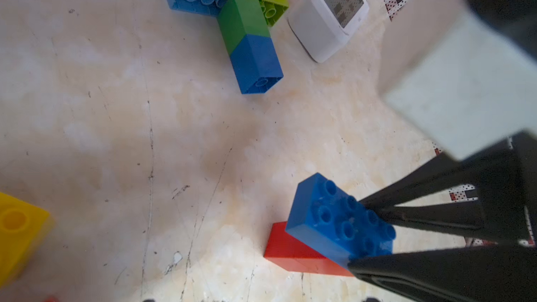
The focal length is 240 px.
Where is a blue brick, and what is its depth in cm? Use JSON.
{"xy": [331, 223], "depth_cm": 12.6}
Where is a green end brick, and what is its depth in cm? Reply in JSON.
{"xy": [239, 19], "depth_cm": 21.4}
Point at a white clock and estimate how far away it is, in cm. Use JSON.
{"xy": [329, 13], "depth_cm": 28.1}
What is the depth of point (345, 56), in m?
0.385
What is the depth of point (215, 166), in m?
0.201
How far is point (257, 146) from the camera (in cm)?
23.3
